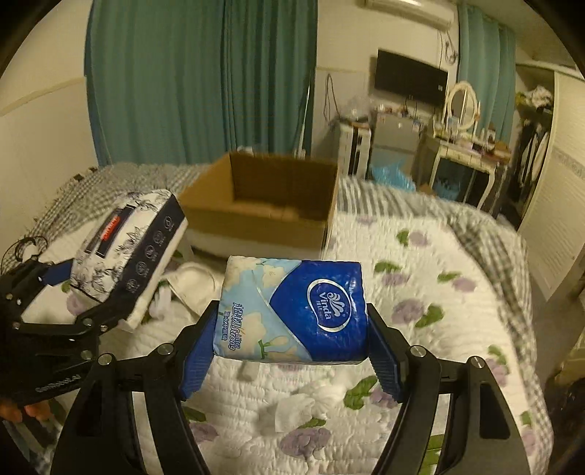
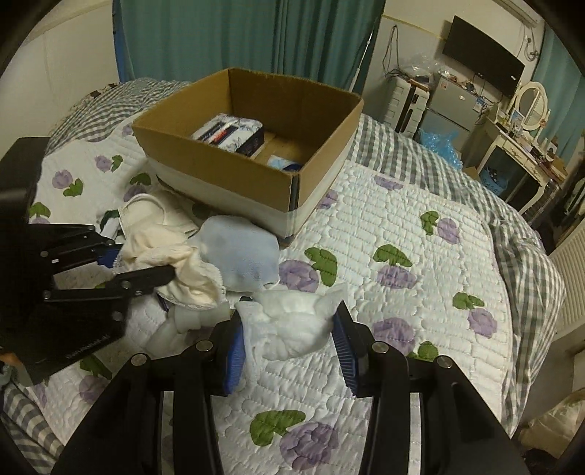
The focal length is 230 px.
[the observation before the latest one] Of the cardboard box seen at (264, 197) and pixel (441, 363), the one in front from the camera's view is pixel (441, 363).
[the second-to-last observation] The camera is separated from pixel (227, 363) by 9.0in.
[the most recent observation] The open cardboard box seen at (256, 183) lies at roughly 6.8in from the camera.
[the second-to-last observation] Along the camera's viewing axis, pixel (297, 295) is 4.0in out.
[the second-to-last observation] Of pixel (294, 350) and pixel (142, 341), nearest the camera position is pixel (294, 350).
